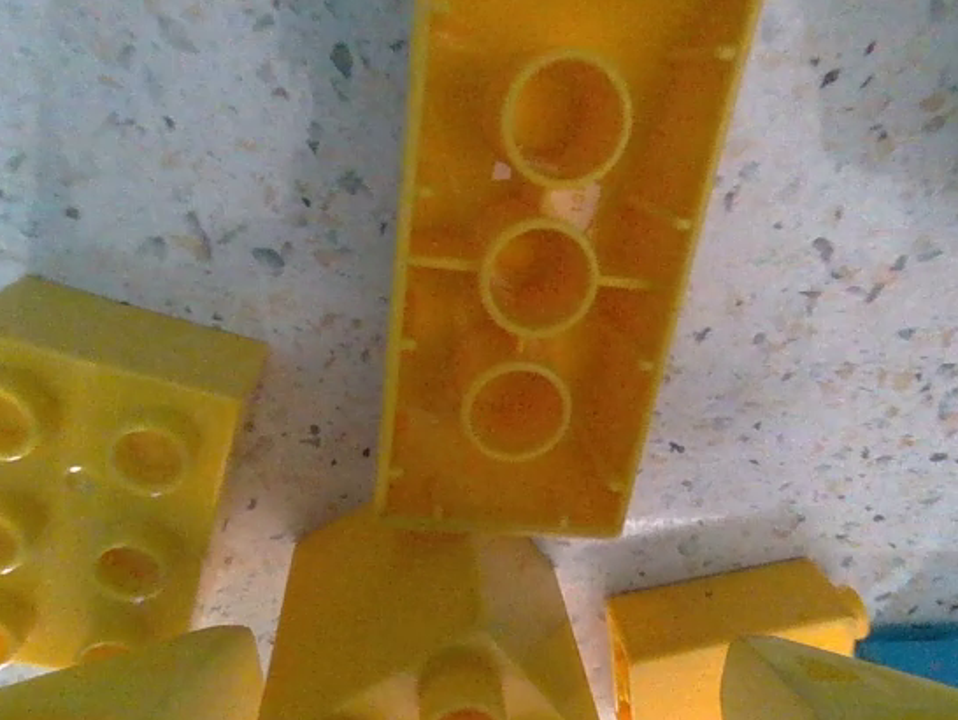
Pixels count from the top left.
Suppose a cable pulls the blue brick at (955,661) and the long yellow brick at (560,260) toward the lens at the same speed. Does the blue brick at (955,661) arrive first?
no
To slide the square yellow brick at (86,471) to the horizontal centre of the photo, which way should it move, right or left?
right
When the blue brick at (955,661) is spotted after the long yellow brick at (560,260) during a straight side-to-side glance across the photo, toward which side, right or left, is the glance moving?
right
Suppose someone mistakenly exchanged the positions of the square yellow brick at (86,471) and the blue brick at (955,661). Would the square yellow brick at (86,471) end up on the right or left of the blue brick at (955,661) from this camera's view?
right
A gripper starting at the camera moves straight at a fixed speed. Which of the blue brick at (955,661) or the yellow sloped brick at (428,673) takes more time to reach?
the blue brick
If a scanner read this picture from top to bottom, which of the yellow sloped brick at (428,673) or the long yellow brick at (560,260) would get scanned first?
the long yellow brick
